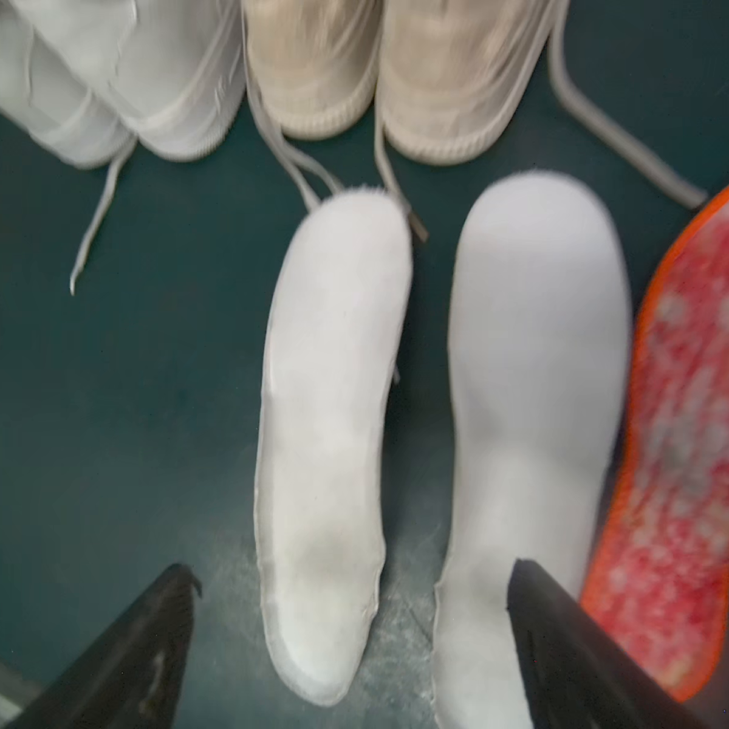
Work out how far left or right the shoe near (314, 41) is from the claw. left: 1.5cm
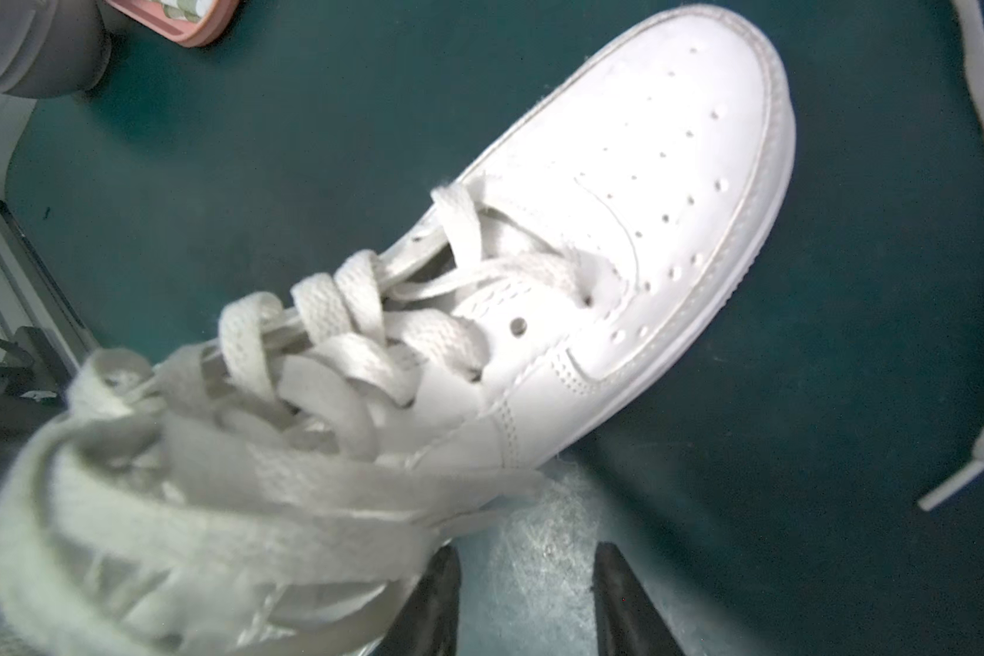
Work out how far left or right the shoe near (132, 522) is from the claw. left: 7.2cm
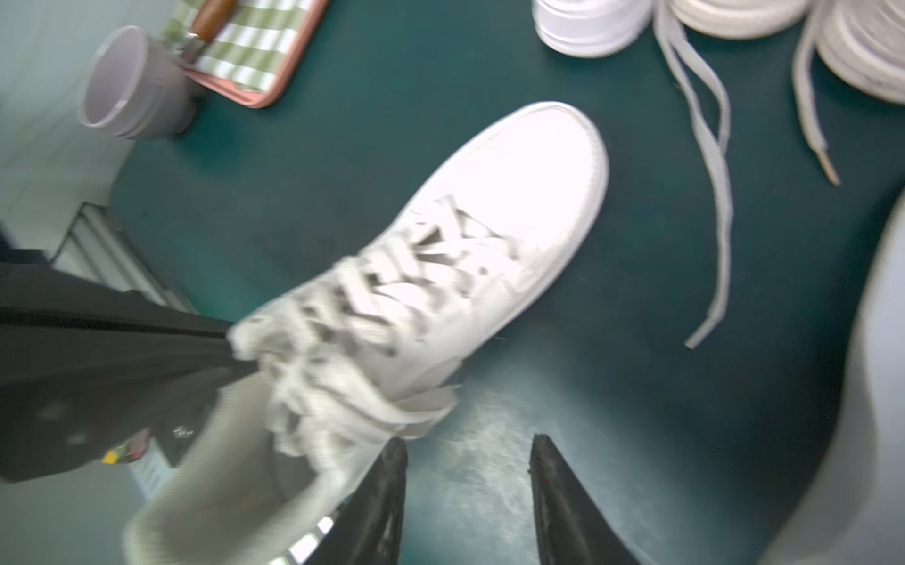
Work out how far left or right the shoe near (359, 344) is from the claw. left: 4.2cm
